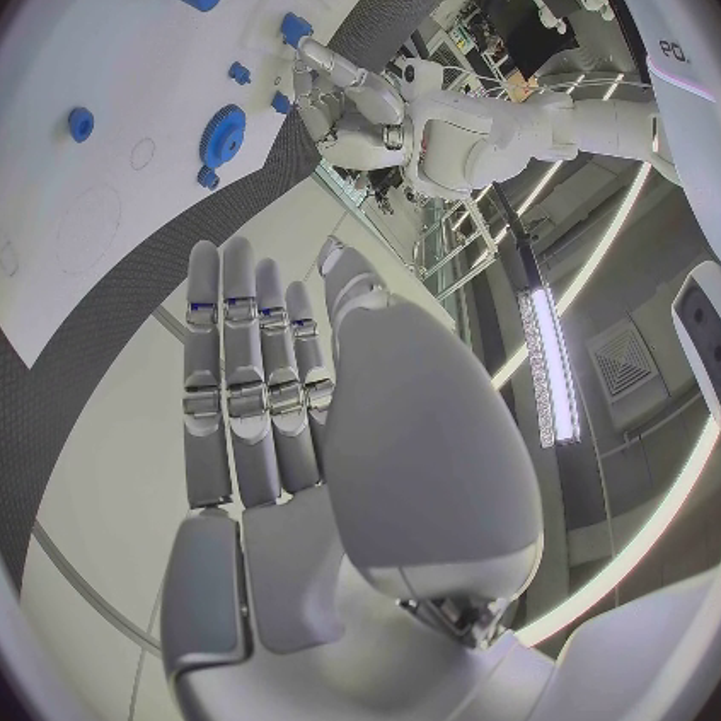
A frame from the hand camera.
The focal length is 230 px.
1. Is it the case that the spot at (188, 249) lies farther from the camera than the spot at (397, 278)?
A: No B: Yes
A
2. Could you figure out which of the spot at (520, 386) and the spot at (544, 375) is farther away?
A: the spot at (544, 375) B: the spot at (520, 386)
B
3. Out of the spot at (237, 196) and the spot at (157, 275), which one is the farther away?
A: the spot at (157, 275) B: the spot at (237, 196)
B
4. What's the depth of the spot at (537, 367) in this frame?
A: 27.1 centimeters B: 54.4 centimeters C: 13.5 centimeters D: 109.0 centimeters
B
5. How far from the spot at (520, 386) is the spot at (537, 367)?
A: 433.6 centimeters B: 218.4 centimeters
B
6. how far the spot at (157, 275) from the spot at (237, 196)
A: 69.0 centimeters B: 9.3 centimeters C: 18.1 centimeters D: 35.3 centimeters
C
